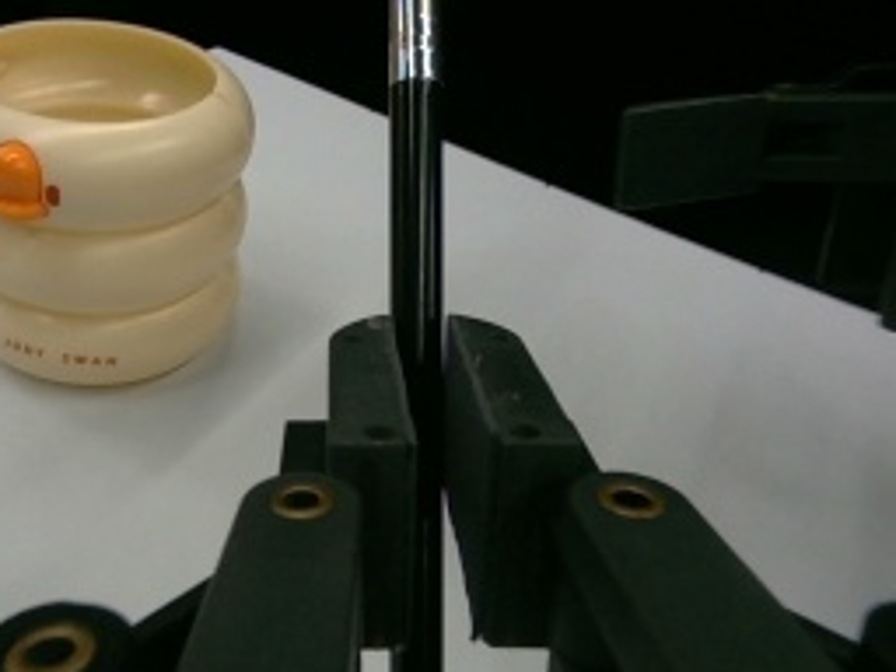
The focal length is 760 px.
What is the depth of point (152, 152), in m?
0.218
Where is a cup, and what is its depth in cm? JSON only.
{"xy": [89, 197], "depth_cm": 21.4}
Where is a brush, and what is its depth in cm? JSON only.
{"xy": [414, 173], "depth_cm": 9.2}
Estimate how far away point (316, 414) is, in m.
0.280
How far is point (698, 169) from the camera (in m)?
0.181
